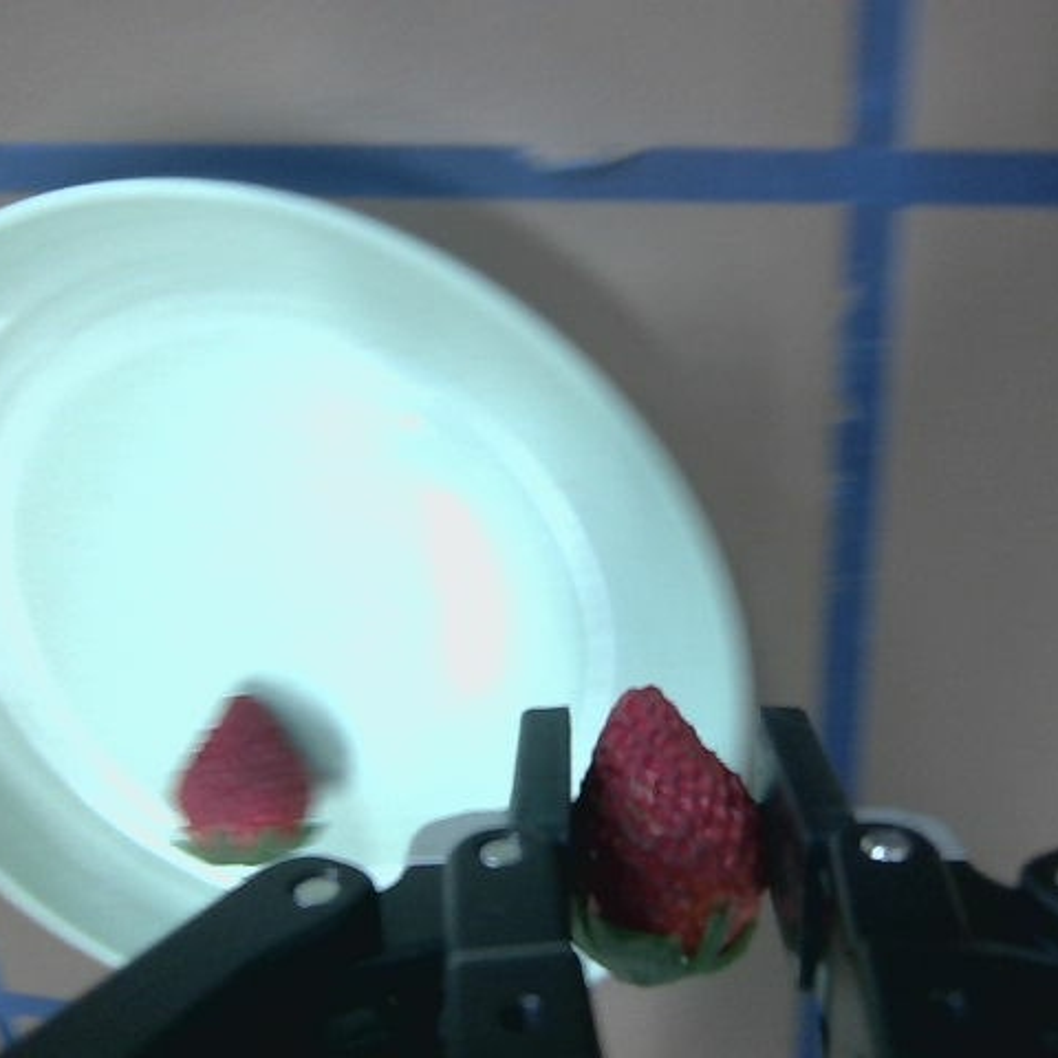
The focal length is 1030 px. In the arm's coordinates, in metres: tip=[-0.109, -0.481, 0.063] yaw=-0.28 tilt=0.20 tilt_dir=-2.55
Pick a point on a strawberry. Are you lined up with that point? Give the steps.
Strawberry: pixel (660, 825)
Spot straight below the gripper: (667, 775)
Offset right in the image ≈ 0.001 m
Offset up in the image ≈ 0.008 m (as if seen from straight overhead; perspective puts the point's pixel below the landing spot)
Image right, in the arm's axes = (cos(yaw), sin(yaw)) = (cos(-0.28), sin(-0.28)) = (0.961, -0.276)
Image up, in the arm's axes = (-sin(yaw), cos(yaw)) = (0.276, 0.961)
Move = offset right * image right + offset up * image up = 0.001 * (0.961, -0.276) + 0.008 * (0.276, 0.961) = (0.003, 0.007) m
Target = tip + move = (-0.109, -0.481) + (0.003, 0.007) = (-0.106, -0.474) m
Distance to move = sqrt(0.003^2 + 0.007^2) = 0.008 m
Lined up (within 0.02 m)? 0.008 < 0.02, so yes
